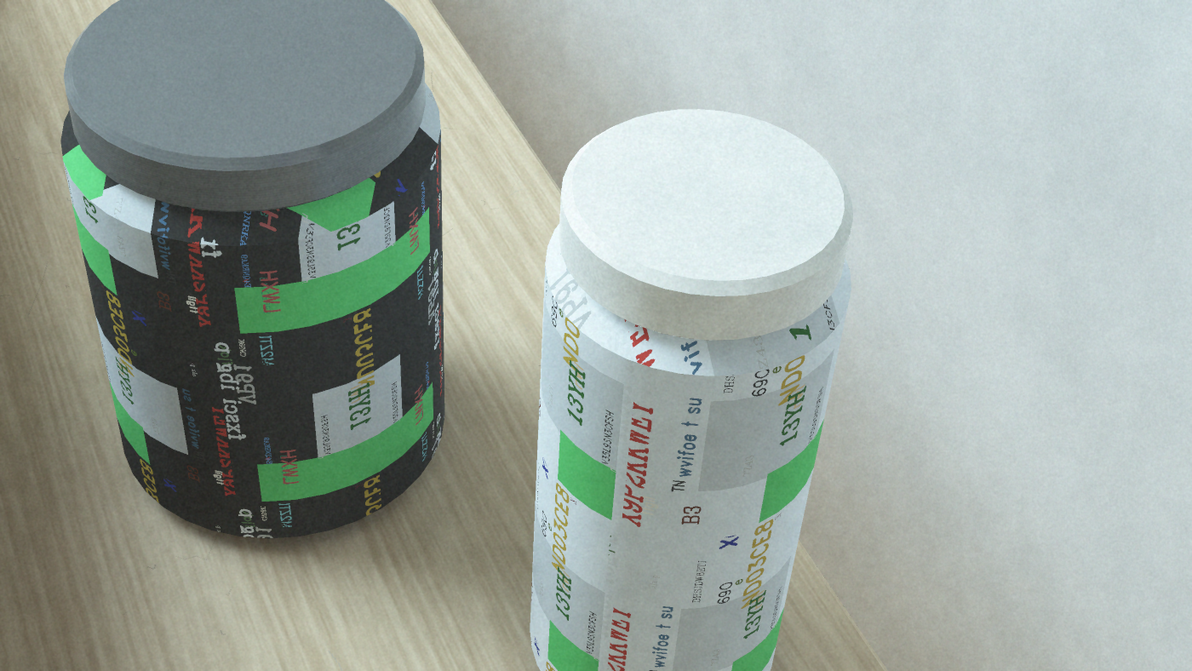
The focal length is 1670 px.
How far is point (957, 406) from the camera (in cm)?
70.9
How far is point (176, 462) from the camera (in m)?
0.422
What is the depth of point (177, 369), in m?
0.397
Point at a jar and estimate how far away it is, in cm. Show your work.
Pixel: (682, 391)
Edge pixels: (540, 386), (827, 398)
Apparent size = √((827 − 540)² + (398 − 386)²) = 287 px
True size ≈ 5.9 cm
Distance from the camera = focal length × true size ÷ apparent size = 1670 × 5.9 ÷ 287 = 34.3 cm
